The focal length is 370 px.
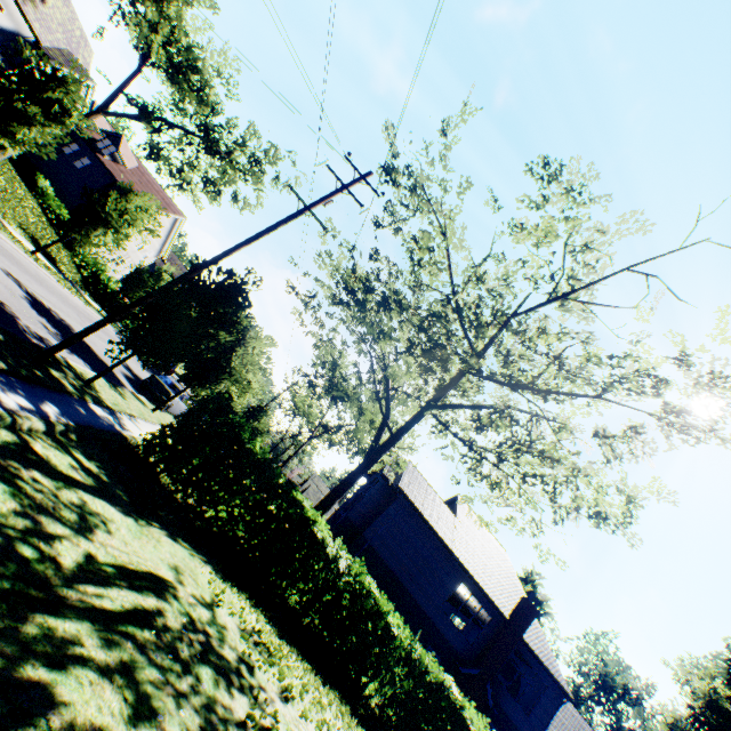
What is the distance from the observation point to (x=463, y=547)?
918 inches

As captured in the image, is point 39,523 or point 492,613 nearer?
point 39,523

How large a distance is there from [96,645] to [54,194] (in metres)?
43.4

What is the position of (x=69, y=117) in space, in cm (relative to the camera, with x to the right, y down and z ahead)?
(-1215, -1018, 1498)

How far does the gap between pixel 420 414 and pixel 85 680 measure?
11.4 m

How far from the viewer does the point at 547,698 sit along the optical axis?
845 inches

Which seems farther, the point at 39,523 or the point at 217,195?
the point at 217,195

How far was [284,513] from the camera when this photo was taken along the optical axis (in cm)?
1184

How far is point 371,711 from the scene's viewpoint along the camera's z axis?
37.8 feet

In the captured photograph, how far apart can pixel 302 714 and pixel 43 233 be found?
34.2m

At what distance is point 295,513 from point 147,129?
84.1ft

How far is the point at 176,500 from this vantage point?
448 inches

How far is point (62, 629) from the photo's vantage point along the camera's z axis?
4.07m

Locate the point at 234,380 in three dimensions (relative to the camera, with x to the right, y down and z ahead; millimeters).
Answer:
(-6849, 807, 19141)

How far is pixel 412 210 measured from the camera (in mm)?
12000

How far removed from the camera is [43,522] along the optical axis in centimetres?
546

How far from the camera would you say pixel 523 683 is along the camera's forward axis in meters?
23.9

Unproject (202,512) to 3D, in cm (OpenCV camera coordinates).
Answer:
(-526, 474, 1180)

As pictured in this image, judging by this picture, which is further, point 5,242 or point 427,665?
point 5,242

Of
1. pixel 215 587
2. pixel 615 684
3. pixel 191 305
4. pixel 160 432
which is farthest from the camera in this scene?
pixel 615 684

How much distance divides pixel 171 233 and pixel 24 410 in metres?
45.8

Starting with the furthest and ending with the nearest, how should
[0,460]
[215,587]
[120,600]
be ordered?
1. [215,587]
2. [0,460]
3. [120,600]

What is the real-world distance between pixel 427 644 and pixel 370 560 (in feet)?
18.4
